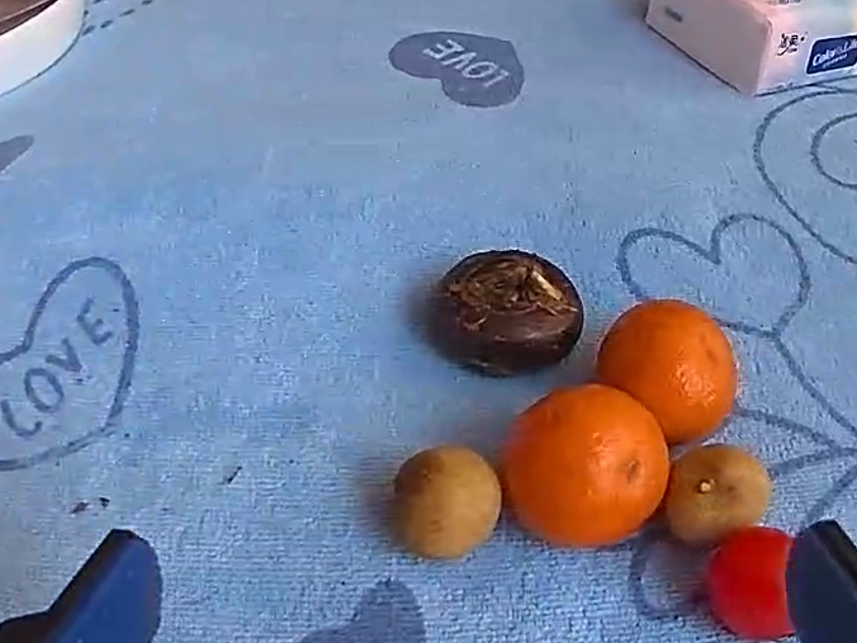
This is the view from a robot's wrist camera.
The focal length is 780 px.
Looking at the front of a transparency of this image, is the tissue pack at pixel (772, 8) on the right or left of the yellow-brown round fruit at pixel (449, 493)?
Right.
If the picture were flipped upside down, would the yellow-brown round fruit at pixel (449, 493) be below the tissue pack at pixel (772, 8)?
No.
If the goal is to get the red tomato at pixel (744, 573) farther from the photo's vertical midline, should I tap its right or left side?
Left.
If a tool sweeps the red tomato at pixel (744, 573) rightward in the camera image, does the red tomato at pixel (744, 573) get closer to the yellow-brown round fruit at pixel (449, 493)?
No.
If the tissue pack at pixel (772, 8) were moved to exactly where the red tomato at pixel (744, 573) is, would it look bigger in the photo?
Yes.
